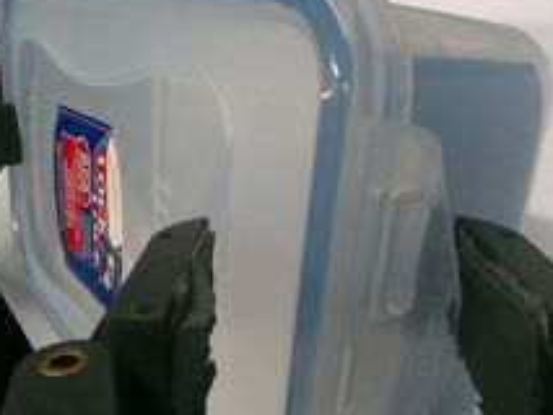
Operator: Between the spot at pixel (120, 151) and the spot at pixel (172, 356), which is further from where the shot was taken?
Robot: spot at pixel (120, 151)
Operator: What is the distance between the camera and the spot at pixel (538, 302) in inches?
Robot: 2.8
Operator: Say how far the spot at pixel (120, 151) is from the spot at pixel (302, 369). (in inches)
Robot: 4.0
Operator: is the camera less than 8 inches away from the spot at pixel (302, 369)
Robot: yes
